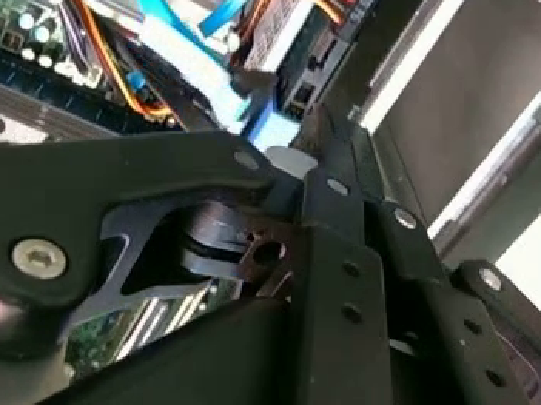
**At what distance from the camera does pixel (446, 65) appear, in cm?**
The camera is 31.0 centimetres from pixel (446, 65).

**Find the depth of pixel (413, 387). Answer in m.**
Maybe 0.086 metres.

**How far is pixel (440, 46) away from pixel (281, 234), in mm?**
~251 millimetres

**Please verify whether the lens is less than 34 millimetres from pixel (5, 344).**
no

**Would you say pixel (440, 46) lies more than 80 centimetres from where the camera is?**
no

